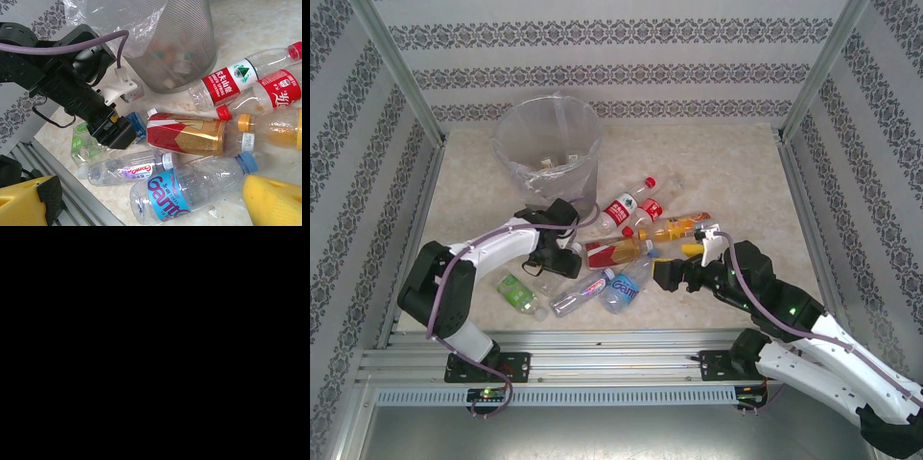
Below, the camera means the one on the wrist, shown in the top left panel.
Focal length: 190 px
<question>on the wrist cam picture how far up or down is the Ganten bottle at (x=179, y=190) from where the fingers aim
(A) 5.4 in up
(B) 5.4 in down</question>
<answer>(B)</answer>
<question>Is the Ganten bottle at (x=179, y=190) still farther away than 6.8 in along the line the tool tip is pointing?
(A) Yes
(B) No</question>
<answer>(B)</answer>
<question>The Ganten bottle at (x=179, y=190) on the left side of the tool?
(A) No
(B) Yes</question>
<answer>(A)</answer>
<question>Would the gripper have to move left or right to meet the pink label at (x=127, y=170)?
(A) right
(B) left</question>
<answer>(B)</answer>
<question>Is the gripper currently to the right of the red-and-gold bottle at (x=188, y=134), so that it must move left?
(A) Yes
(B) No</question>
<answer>(B)</answer>
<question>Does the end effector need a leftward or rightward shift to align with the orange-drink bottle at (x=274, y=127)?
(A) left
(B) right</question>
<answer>(B)</answer>
